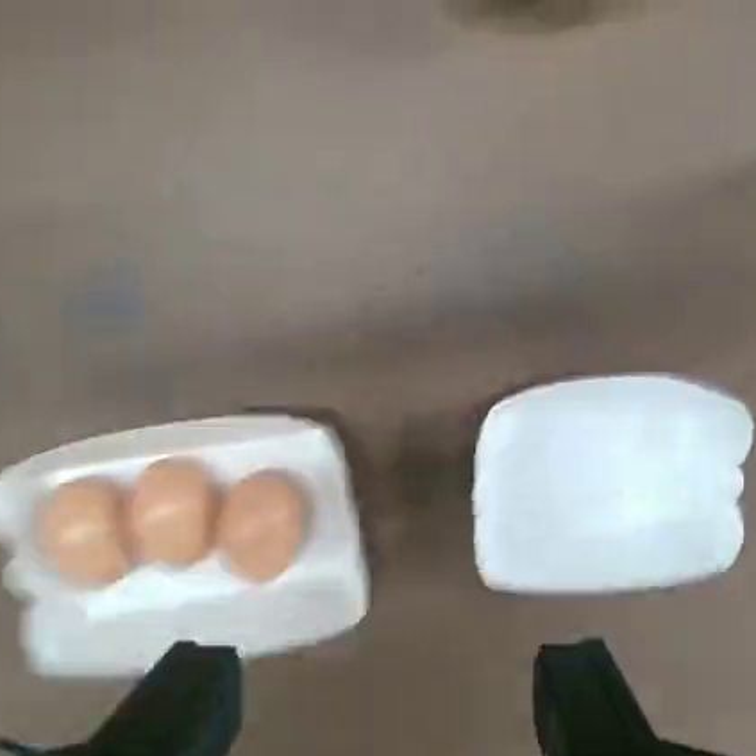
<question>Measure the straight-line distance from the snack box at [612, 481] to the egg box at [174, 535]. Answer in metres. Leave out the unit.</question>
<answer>0.225</answer>
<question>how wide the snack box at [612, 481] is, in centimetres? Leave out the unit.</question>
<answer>14.7</answer>
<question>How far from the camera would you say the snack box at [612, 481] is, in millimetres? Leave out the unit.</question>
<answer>366</answer>
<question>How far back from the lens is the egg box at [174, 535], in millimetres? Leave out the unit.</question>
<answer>338</answer>
